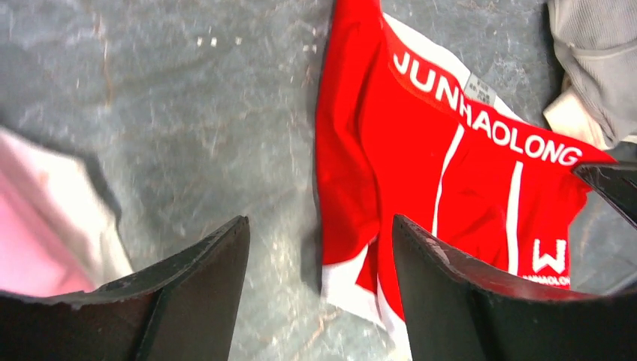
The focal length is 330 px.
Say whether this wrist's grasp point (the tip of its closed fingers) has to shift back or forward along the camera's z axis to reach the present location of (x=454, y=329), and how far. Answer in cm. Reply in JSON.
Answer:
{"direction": "back", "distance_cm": 7.2}

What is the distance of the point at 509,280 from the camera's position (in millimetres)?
76

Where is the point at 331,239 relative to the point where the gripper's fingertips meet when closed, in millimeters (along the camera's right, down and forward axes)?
(7, 17, 50)

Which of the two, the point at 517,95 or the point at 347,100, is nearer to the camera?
the point at 347,100

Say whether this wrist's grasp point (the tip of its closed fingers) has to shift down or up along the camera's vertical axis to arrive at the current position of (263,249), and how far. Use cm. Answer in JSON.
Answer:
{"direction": "down", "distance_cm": 2.2}

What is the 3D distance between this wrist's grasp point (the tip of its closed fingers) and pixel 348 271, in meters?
0.060

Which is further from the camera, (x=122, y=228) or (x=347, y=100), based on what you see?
(x=347, y=100)

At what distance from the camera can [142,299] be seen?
0.200 ft

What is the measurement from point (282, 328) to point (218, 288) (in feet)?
0.388

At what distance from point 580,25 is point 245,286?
36.3 cm

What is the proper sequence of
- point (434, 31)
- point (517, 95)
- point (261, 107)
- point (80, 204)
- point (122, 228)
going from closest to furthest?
1. point (80, 204)
2. point (122, 228)
3. point (261, 107)
4. point (434, 31)
5. point (517, 95)

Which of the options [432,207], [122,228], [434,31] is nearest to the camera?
[122,228]

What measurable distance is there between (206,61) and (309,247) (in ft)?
0.414

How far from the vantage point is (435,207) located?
230mm

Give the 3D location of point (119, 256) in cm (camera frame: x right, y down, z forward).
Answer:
(-10.1, 3.7, 16.0)

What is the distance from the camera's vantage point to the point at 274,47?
19.2cm

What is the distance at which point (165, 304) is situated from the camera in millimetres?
69

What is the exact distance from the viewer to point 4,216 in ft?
0.373

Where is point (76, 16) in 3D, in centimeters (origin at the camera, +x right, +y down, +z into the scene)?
(-11.4, -7.7, 14.9)

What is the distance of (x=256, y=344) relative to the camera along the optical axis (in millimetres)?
198

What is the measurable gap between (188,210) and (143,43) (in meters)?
0.088

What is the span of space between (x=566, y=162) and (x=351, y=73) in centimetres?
25.2

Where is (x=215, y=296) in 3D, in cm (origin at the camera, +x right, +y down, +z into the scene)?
(-3.3, 3.5, 10.0)

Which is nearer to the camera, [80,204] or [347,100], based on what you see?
[80,204]

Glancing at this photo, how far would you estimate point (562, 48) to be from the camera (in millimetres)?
290

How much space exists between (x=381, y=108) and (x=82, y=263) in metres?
0.170

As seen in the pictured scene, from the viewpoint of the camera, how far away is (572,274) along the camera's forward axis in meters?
0.358
